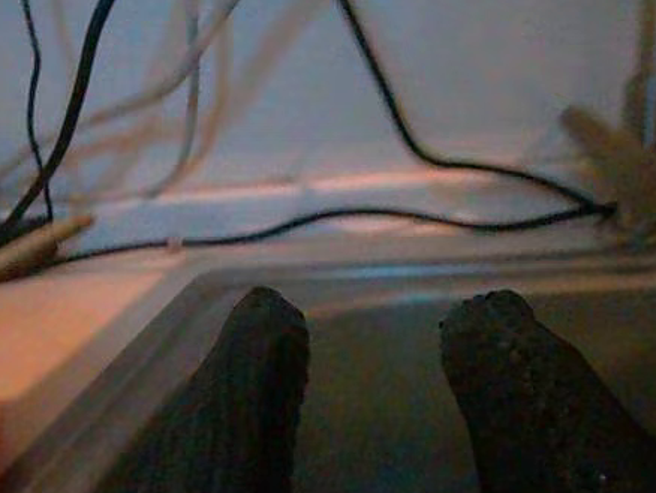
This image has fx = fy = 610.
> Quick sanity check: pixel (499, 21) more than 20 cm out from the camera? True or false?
true
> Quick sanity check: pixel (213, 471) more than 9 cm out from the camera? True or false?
false
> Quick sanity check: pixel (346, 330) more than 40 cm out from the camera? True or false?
false
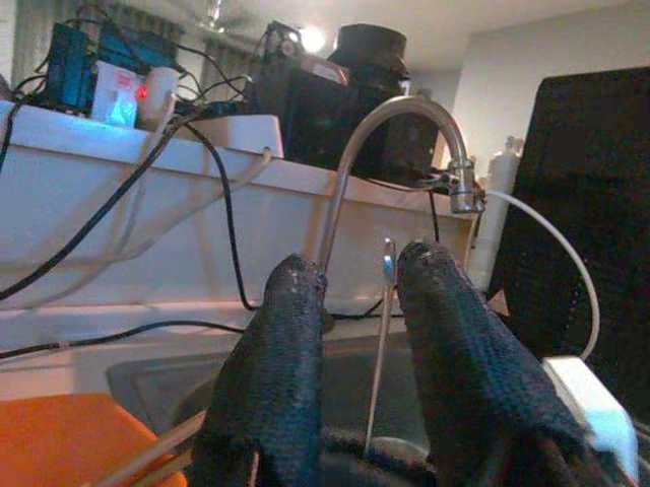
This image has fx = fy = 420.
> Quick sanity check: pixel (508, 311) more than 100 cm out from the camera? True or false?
false
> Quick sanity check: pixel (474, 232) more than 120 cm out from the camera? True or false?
false
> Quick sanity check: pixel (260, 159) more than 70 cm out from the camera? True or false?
false
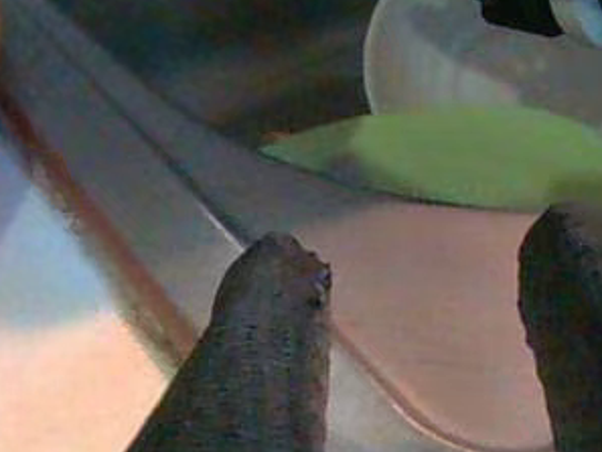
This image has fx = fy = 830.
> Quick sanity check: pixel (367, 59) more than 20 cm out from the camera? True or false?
true
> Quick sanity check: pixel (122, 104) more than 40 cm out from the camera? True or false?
false
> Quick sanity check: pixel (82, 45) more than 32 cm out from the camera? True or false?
false
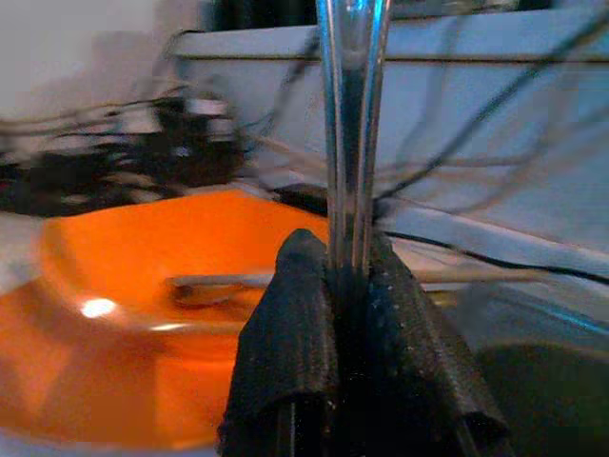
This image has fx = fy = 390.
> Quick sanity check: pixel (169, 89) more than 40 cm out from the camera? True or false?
true
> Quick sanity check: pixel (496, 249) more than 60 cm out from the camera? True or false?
false
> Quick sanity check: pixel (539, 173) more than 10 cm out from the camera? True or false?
true
